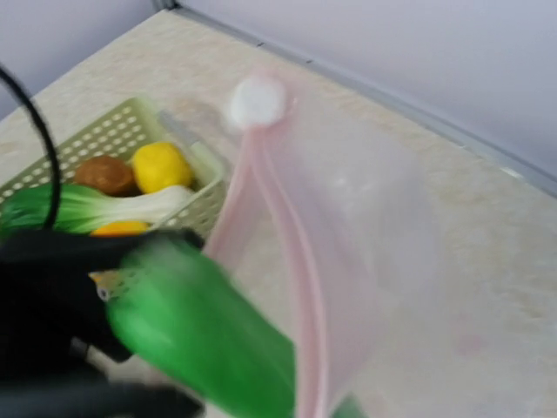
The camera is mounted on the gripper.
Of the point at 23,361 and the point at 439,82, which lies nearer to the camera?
the point at 23,361
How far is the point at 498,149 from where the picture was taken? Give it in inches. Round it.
20 inches
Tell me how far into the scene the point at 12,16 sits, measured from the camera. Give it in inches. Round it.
27 inches
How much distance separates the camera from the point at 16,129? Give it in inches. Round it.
27 inches
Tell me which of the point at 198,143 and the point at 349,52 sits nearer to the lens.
the point at 198,143
